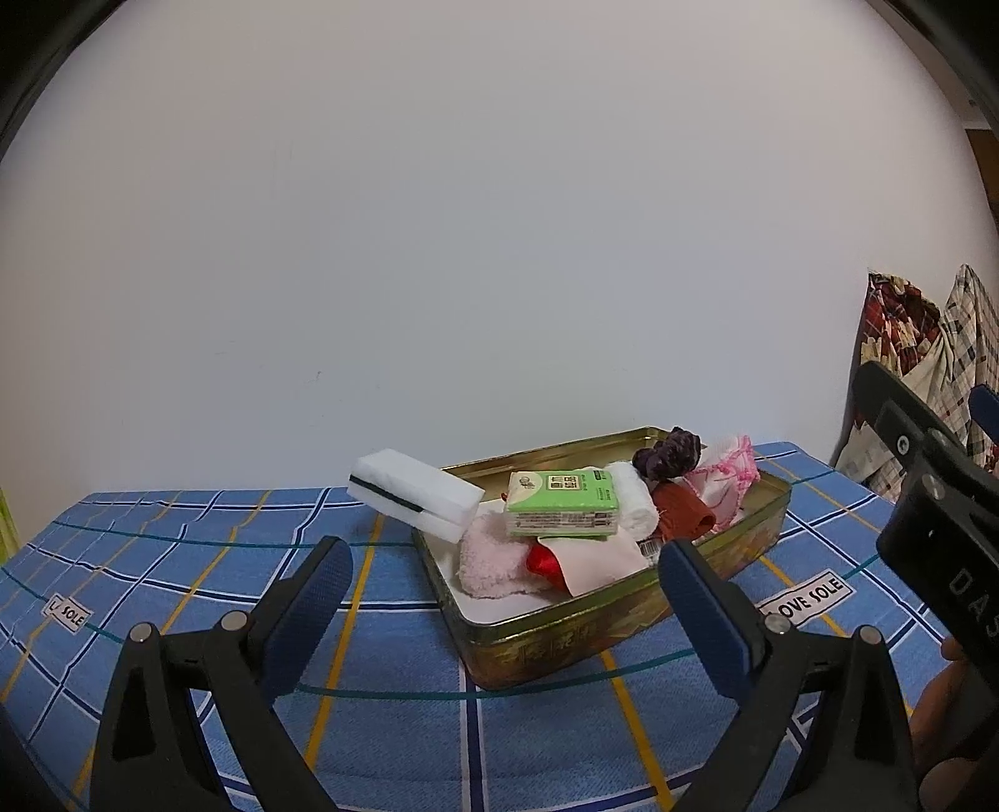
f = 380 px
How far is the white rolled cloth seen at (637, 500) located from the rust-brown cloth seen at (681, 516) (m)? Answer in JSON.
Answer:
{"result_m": 0.036}
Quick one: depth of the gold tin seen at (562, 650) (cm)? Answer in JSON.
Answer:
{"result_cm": 17.8}
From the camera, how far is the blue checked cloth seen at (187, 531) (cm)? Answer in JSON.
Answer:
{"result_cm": 31.9}
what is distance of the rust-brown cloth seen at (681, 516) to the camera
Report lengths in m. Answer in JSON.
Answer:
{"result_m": 0.254}
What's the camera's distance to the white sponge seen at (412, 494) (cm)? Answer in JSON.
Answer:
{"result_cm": 27.3}
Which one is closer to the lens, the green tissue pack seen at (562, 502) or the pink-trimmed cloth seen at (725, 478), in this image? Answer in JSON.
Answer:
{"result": "green tissue pack"}
